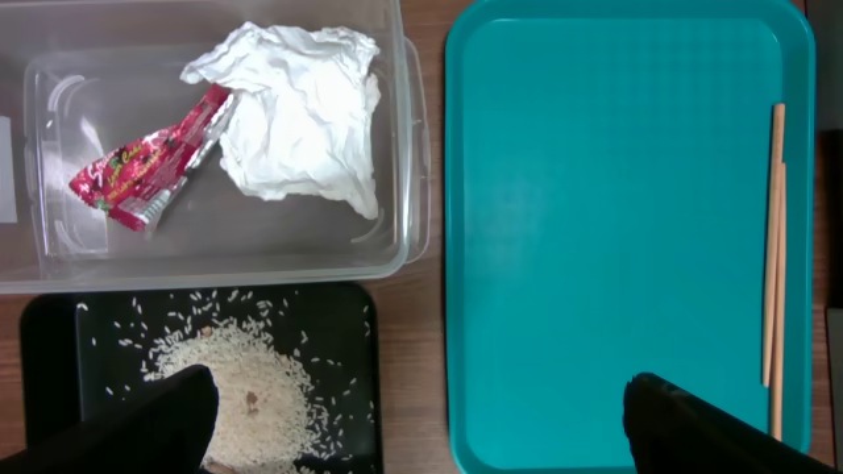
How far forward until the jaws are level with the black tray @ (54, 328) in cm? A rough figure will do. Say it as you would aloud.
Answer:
twenty-one centimetres
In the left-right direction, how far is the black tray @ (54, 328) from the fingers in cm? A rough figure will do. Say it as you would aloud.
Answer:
thirty centimetres to the left
